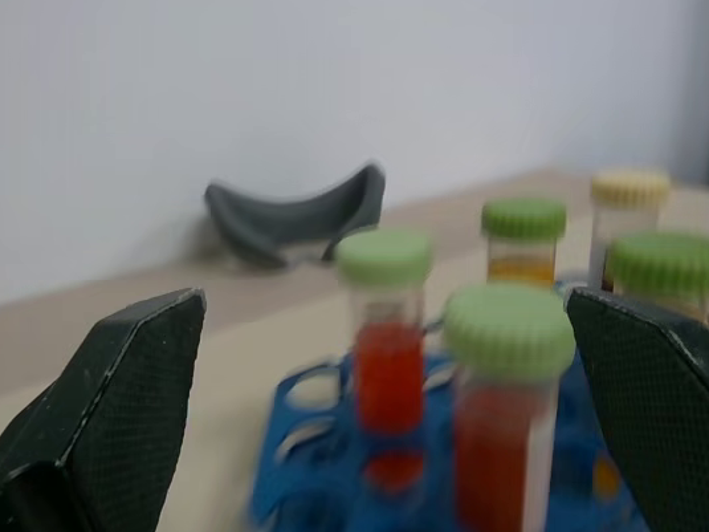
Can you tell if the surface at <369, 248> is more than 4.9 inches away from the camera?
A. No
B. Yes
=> B. Yes
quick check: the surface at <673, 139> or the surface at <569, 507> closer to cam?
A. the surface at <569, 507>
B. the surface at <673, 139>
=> A. the surface at <569, 507>
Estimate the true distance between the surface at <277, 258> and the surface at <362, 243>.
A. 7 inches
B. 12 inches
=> B. 12 inches
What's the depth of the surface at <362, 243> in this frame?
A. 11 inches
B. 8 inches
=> B. 8 inches
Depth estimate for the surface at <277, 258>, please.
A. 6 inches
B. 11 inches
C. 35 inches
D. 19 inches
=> D. 19 inches
